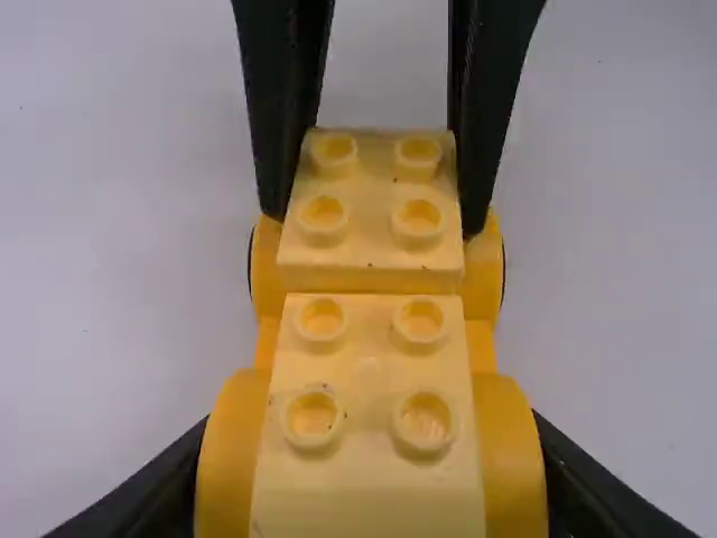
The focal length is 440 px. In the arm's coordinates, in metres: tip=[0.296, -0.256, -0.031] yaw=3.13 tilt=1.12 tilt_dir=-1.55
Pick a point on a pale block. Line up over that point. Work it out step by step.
Pale block: at (370, 213)
Where the gripper would land: (370, 432)
Gap right in the image ≈ 0.004 m
Gap up in the image ≈ 0.025 m
Image right, in the arm's axes = (cos(yaw), sin(yaw)) = (cos(3.13), sin(3.13)) = (-1.000, 0.012)
Image up, in the arm's axes = (-sin(yaw), cos(yaw)) = (-0.012, -1.000)
Move = gap right × image right + gap up × image up = 0.004 × (-1.000, 0.012) + 0.025 × (-0.012, -1.000) = (-0.004, -0.025) m
Target = tip + move = (0.296, -0.256) + (-0.004, -0.025) = (0.292, -0.281) m
Length of the move = √((-0.004)² + (-0.025)²) = 0.025 m
Lined up before moving (within 0.02 m)? 0.025 ≥ 0.02, so no
